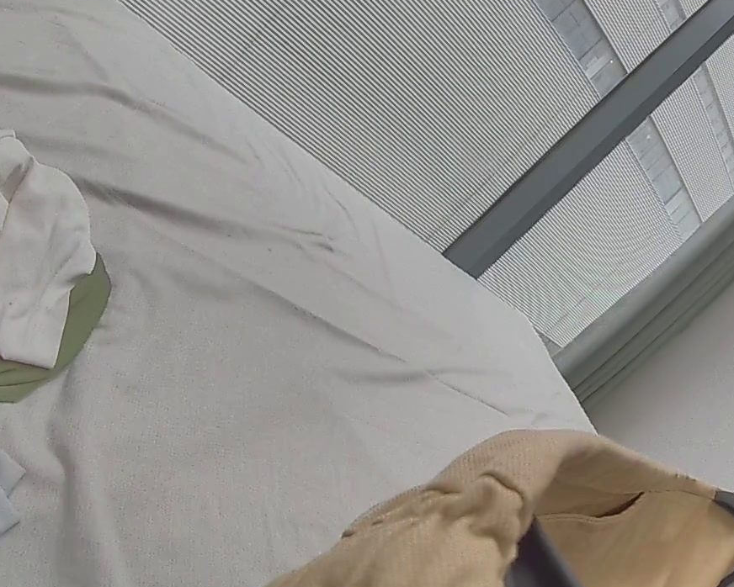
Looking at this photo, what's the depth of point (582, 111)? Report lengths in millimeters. 1291 mm
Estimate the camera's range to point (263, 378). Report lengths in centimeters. 45.2 cm
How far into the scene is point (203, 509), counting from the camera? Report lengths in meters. 0.307 m
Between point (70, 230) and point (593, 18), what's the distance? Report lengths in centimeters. 146.7 cm
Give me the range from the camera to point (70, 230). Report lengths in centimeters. 34.2 cm
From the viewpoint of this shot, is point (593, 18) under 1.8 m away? yes
